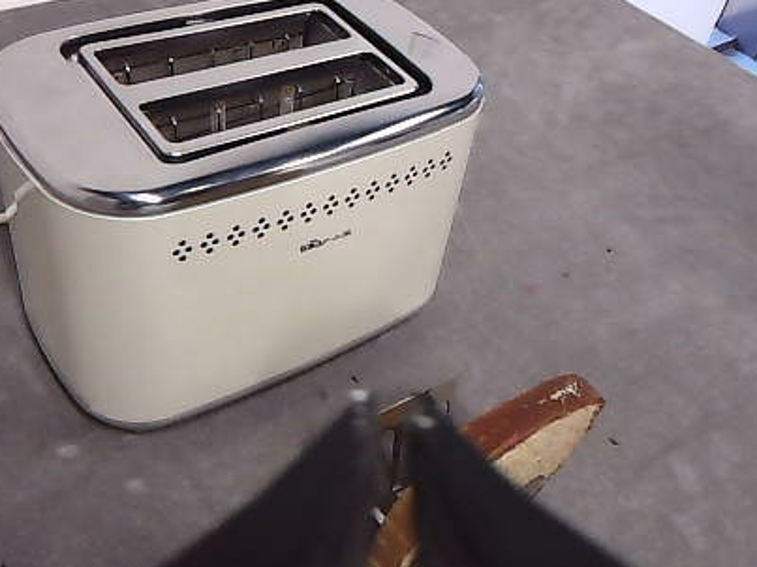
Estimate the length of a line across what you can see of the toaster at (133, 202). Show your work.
Actual size ~ 22.1 cm
Edge pixels: (97, 21), (176, 418)
Apparent size = sqrt((176 - 97)**2 + (418 - 21)**2) = 405 px
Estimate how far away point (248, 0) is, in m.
0.509
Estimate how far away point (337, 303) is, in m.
0.489
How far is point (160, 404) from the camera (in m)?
0.460
